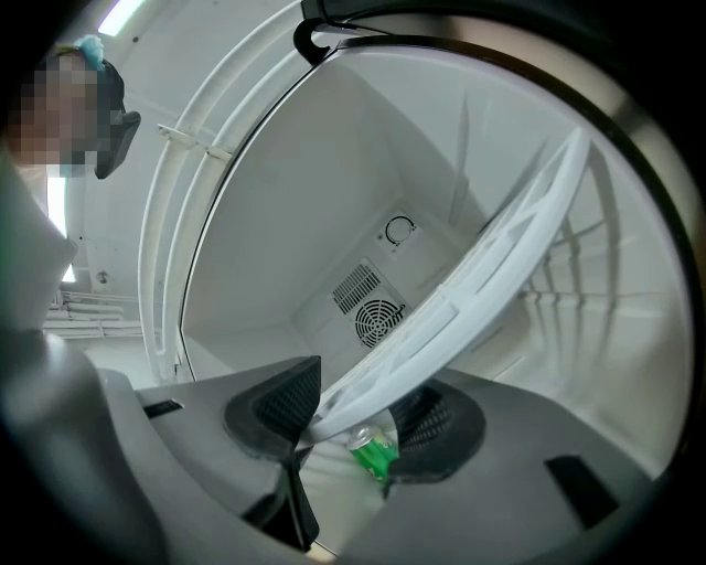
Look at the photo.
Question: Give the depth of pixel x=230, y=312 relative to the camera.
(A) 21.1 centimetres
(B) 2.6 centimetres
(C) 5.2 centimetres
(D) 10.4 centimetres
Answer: A

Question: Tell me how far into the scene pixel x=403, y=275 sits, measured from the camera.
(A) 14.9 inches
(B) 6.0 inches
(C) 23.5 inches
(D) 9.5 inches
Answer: D

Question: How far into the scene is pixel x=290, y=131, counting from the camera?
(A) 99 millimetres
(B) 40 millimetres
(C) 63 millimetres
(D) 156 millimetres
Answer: A

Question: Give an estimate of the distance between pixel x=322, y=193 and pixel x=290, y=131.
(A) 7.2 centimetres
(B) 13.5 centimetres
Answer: A

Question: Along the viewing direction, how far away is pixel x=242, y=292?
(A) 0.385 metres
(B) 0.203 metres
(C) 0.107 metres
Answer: B

